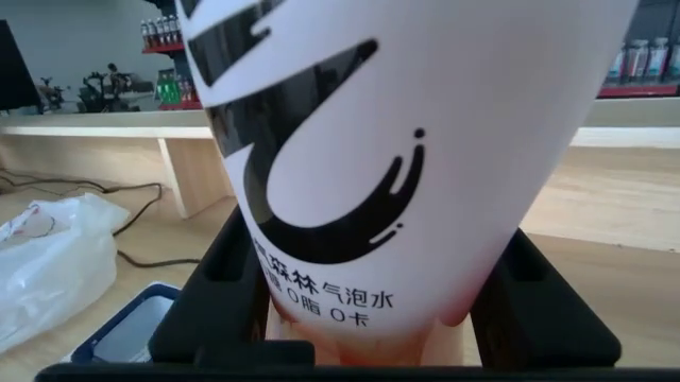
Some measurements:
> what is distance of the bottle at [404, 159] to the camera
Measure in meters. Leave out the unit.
0.050
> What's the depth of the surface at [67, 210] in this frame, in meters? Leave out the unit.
0.531
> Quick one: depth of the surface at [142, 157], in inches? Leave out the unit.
31.1
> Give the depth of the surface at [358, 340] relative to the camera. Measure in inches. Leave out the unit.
3.1
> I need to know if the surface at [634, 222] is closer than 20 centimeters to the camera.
No.
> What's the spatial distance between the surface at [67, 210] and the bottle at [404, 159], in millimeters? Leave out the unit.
643
